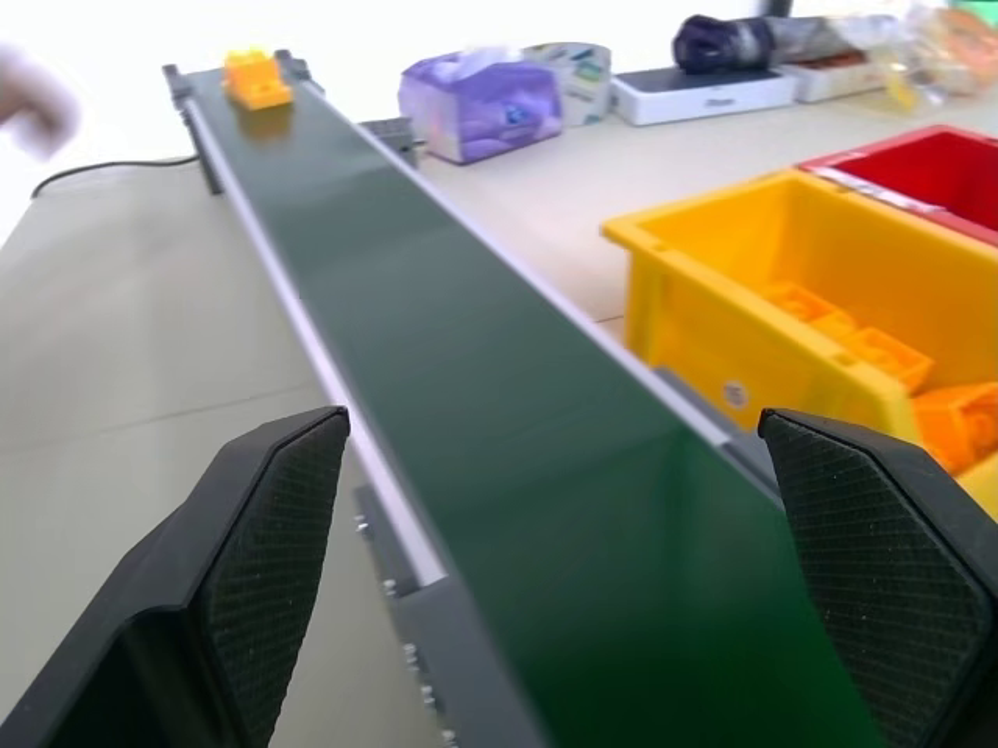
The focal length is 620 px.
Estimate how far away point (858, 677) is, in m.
0.075
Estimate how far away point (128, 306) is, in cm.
38.2
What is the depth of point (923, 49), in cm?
62.0
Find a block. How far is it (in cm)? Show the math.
Pixel: (253, 80)
Endpoints: (225, 84), (280, 74)
Apparent size = sqrt((280 - 225)^2 + (84 - 74)^2) = 56 px
Actual size: about 4.3 cm
Distance = focal length * actual size / apparent size = 620 * 4.3 / 56 = 47.6 cm
